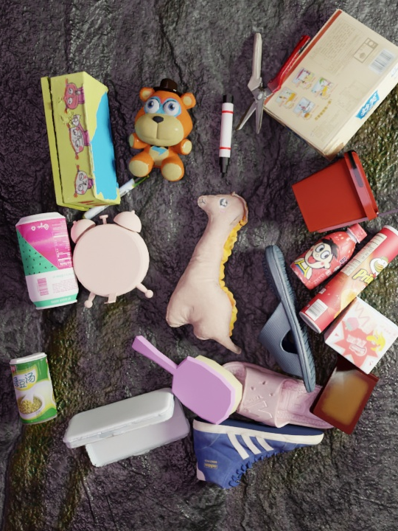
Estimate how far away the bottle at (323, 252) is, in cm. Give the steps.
Opposite edges: (299, 278), (362, 227)
Real span: about 14.2 cm
Span in the image = sqrt((362 - 299)^2 + (278 - 227)^2) = 81 px
Focal length: about 680 px
Depth = focal length * real span / span in the image = 680 * 14.2 / 81 = 119.2 cm
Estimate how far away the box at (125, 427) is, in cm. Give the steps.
Opposite edges: (67, 446), (183, 411)
Real span: about 22.0 cm
Span in the image = sqrt((183 - 67)^2 + (446 - 411)^2) = 121 px
Depth = focal length * real span / span in the image = 680 * 22.0 / 121 = 123.6 cm
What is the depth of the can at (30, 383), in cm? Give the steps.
Opposite edges: (26, 356), (39, 423)
Real span: about 12.7 cm
Span in the image = sqrt((39 - 26)^2 + (423 - 356)^2) = 68 px
Depth = focal length * real span / span in the image = 680 * 12.7 / 68 = 127.0 cm
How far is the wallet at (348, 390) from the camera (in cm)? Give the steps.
Opposite edges: (358, 368), (329, 424)
Real span: about 11.1 cm
Span in the image = sqrt((358 - 329)^2 + (424 - 368)^2) = 63 px
Depth = focal length * real span / span in the image = 680 * 11.1 / 63 = 119.8 cm
